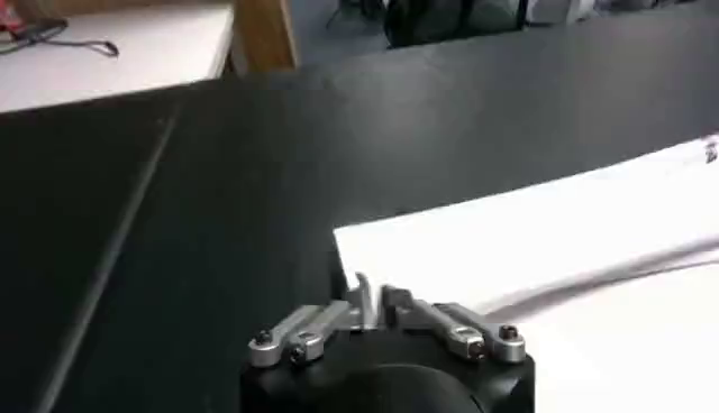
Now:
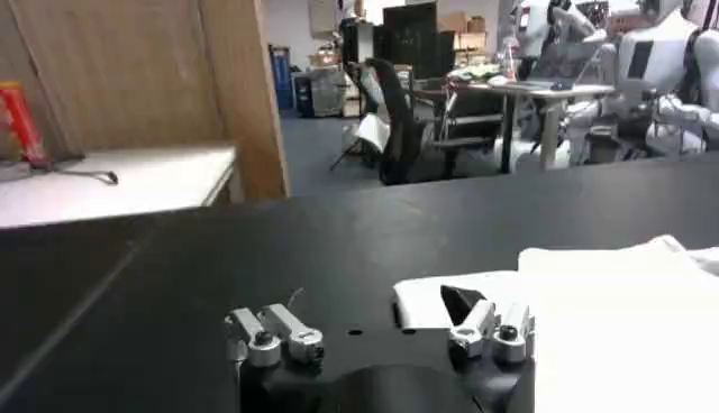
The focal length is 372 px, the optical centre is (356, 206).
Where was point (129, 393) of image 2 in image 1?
[213, 254]
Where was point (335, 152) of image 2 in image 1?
[331, 3]
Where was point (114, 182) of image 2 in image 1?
[113, 53]
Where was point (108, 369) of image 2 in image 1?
[186, 236]
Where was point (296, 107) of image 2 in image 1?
out of view
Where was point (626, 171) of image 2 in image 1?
[674, 18]
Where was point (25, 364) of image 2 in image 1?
[112, 233]
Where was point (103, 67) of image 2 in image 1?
out of view
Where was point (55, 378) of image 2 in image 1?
[144, 244]
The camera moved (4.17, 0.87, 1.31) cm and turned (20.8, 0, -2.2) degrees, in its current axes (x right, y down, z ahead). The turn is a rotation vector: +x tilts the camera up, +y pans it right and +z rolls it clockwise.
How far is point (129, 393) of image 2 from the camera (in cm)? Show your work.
In image 1: (213, 254)
Lens distortion: small
Without the rotation = (213, 254) rotated by (-20.8, 0, 2.2) degrees = (191, 398)
Parallax in x = 191 - 129 = 62 px
Pixels from centre = 191 - 356 = -165 px
Depth = (focal length * move right - pixels from centre * move ahead) / parallax = (372 * 4.17 - (-165) * 1.31) / 62 = (1551.24 - (-216.15)) / 62 = 1767.39 / 62 = 28.5 cm
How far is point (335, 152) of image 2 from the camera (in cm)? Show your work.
In image 1: (331, 3)
Lens distortion: small
Without the rotation = (331, 3) rotated by (-20.8, 0, 2.2) degrees = (338, 154)
Parallax in x = 338 - 335 = 3 px, too small to triangulate
Depth ≈ 408.4 cm
